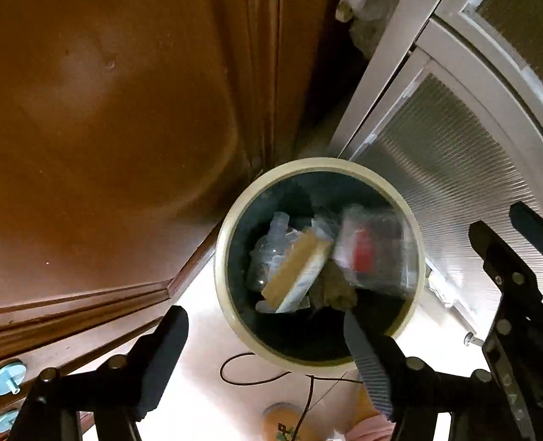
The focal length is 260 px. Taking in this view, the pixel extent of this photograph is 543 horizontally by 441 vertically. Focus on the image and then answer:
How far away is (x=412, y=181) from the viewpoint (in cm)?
24.1

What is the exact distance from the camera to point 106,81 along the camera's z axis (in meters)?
0.078

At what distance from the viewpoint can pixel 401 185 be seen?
10.30 inches

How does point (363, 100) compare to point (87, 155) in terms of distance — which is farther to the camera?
point (363, 100)

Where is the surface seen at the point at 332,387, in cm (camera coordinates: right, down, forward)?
(12.7, 33.2, 43.5)

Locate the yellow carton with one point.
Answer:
(296, 268)

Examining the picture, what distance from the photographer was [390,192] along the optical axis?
0.237 meters

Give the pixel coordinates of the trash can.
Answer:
(222,253)

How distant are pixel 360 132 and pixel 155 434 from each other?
2.299 ft

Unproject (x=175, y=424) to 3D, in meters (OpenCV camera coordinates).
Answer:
(-0.214, 0.452, 0.417)

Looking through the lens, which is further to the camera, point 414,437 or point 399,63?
point 399,63

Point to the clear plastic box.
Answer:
(376, 255)

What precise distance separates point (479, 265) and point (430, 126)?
0.600 feet

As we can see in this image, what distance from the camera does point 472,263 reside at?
9.49 inches

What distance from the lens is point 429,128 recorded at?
0.537ft

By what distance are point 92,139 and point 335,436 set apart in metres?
0.591

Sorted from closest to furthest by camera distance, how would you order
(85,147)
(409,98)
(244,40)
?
1. (85,147)
2. (244,40)
3. (409,98)

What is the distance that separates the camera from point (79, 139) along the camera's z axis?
0.285 feet

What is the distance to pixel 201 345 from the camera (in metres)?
0.453
